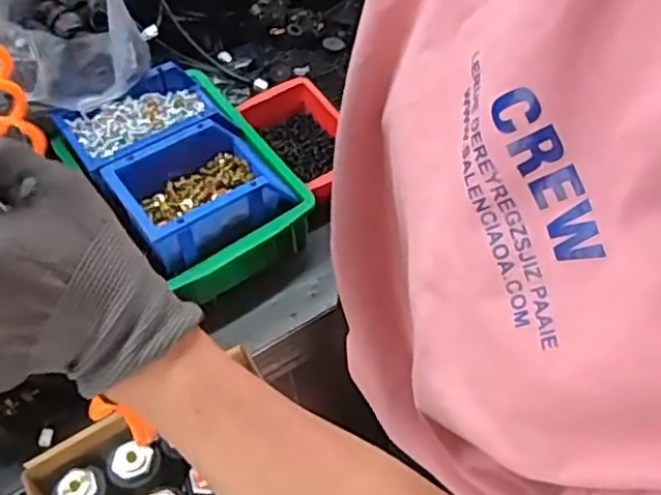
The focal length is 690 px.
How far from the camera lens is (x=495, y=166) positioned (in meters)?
0.248

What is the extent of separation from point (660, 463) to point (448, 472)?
0.199 m

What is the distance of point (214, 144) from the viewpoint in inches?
27.19

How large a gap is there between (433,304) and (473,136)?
0.087m

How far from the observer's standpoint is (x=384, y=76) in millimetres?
327

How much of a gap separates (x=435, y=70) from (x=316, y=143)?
0.502 metres

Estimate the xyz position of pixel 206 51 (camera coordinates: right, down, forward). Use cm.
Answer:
(-15.2, -24.0, 84.3)

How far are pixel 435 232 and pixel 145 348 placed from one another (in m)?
0.130

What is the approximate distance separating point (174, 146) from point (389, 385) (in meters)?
0.368

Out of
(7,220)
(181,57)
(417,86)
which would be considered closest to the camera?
(7,220)

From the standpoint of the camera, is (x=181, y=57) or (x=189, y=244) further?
(x=181, y=57)

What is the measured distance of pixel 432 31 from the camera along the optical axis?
0.932 ft

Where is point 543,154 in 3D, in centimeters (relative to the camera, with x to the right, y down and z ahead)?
(7.3, -3.2, 23.8)

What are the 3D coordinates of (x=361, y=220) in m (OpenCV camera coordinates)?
(0.016, -0.015, 0.368)

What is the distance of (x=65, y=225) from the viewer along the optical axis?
26.8 cm

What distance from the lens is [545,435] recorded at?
25.1 centimetres

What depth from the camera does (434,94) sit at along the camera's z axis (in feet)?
0.934

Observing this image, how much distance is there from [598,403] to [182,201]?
50.5 centimetres

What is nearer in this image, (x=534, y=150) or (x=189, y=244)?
(x=534, y=150)

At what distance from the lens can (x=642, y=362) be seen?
0.214m

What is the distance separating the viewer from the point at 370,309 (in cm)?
38.8

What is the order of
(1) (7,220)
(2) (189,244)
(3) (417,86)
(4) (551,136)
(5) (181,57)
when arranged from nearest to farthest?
(4) (551,136) < (1) (7,220) < (3) (417,86) < (2) (189,244) < (5) (181,57)
